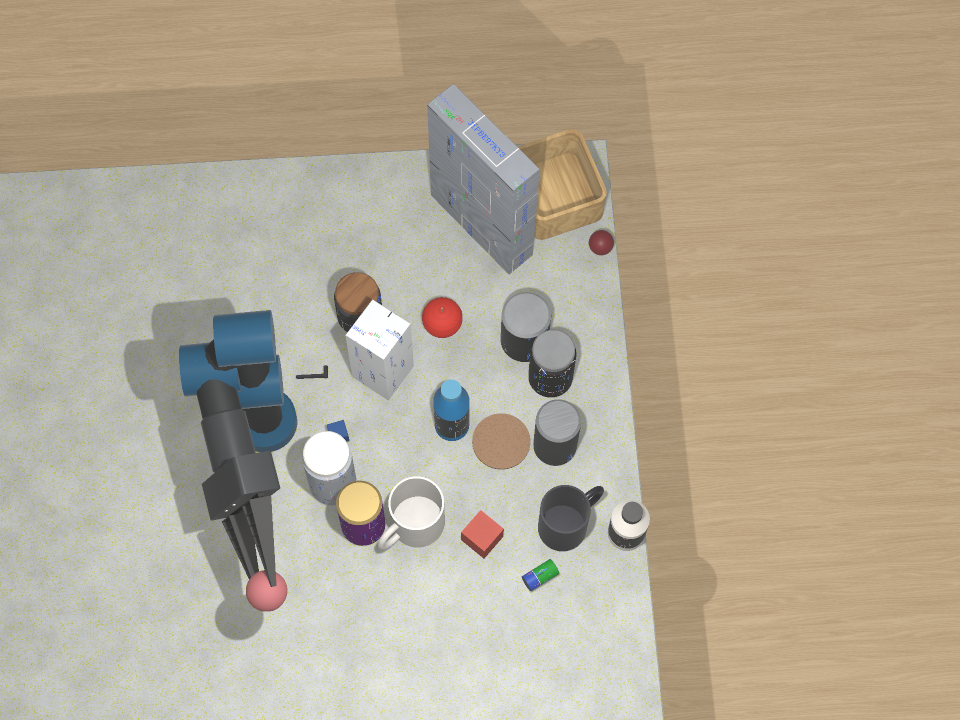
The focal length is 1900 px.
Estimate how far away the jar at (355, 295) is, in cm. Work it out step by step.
Actual size ≈ 7.2 cm
Opposite edges: (336, 311), (374, 281)
Apparent size = √((374 - 336)² + (311 - 281)²) = 48 px
Distance from the camera = focal length · actual size / apparent size = 1900 · 7.2 / 48 = 285.0 cm
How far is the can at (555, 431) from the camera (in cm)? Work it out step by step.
Actual size ≈ 6.2 cm
Opposite edges: (535, 429), (578, 435)
Apparent size = √((578 - 535)² + (435 - 429)²) = 43 px
Distance from the camera = focal length · actual size / apparent size = 1900 · 6.2 / 43 = 274.0 cm
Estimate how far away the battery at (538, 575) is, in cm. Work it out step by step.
Actual size ≈ 5.3 cm
Opposite edges: (525, 584), (555, 565)
Apparent size = √((555 - 525)² + (584 - 565)²) = 36 px
Distance from the camera = focal length · actual size / apparent size = 1900 · 5.3 / 36 = 279.7 cm
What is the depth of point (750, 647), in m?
3.68
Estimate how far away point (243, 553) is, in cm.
262.5
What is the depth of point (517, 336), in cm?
281.2
